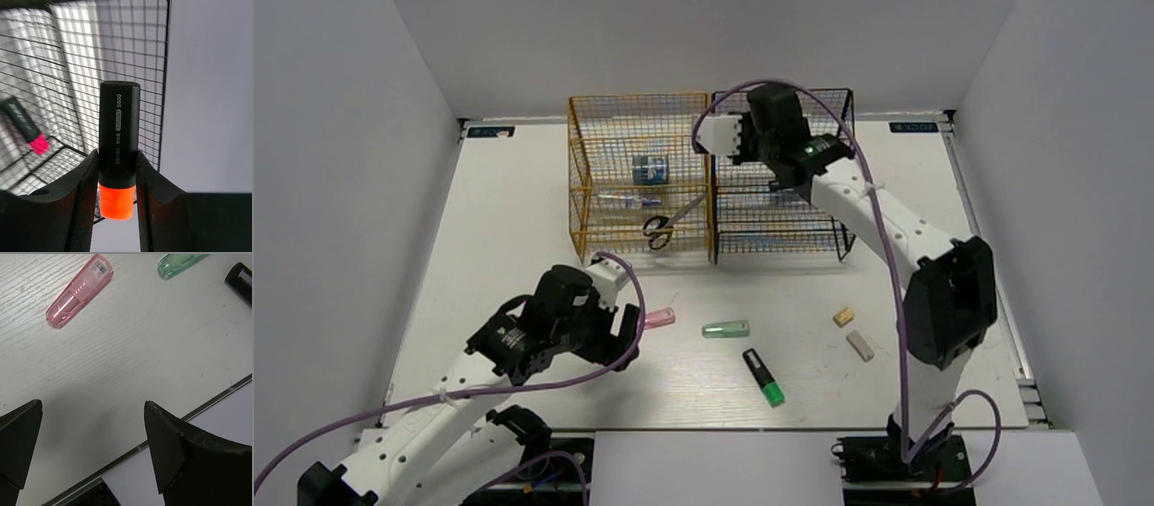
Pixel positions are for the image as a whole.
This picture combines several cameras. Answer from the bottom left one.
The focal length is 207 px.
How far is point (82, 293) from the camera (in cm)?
20.7
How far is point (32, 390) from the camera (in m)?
0.23
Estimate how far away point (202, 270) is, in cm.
23.7
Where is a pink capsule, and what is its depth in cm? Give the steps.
Location: (78, 291)
Edge pixels: (69, 283), (88, 301)
Size in the image = sqrt((88 - 69)**2 + (301 - 283)**2) = 26 px
Physical size ~ 2.6 cm
Depth = focal length * physical size / size in the image = 207 * 2.6 / 26 = 20.7 cm
